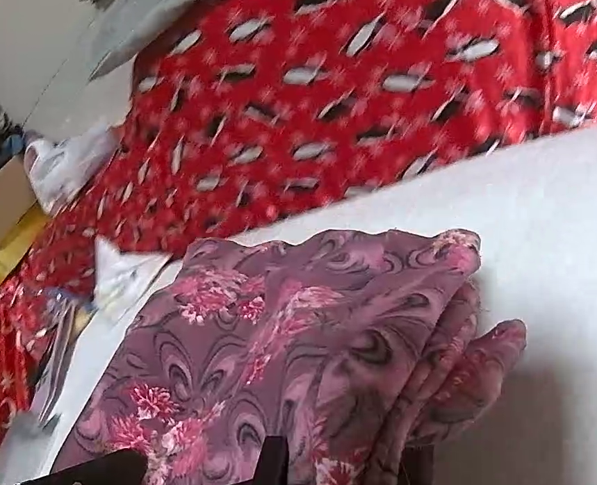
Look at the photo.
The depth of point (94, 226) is 74.4 cm.
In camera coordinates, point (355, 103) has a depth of 45.6 cm.
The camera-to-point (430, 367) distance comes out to 11.6 cm.
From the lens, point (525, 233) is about 27.4 cm away.
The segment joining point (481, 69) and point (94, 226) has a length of 68.0 cm.
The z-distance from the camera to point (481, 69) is 38.3 cm.
